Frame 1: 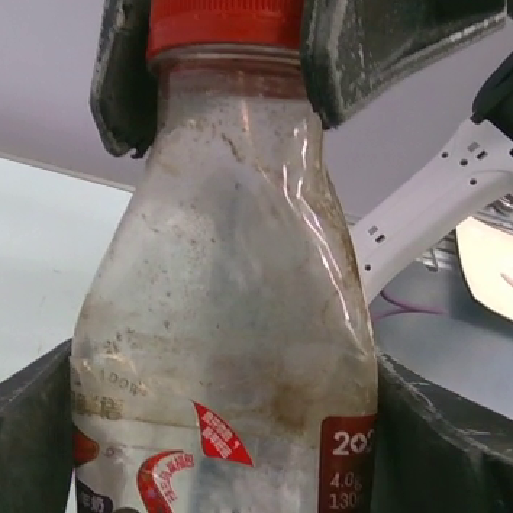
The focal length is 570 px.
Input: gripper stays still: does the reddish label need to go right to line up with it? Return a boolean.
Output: false
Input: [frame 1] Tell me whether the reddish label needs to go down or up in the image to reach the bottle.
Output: up
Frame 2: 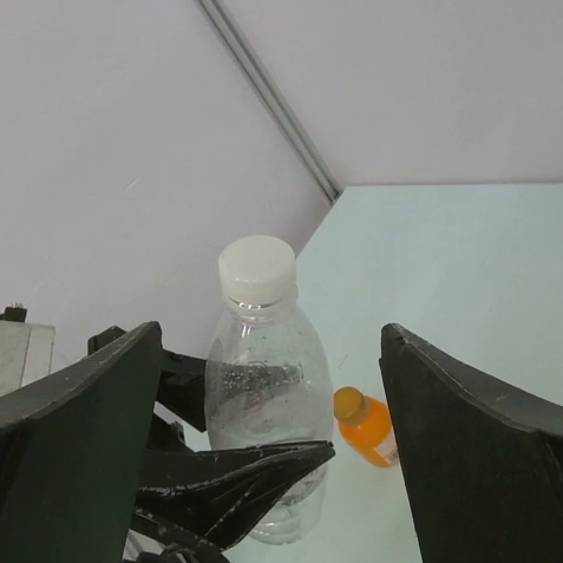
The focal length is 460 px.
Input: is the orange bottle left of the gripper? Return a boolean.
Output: false
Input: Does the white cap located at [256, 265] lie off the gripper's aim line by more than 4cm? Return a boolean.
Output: false
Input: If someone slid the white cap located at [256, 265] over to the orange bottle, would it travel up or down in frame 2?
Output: down
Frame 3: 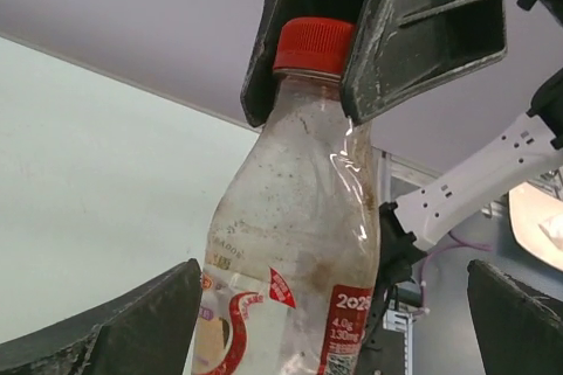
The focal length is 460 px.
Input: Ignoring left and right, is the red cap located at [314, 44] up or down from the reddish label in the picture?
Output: up
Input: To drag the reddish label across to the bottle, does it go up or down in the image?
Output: up
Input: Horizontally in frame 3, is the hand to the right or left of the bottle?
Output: right
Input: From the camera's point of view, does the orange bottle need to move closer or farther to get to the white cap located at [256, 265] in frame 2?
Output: closer
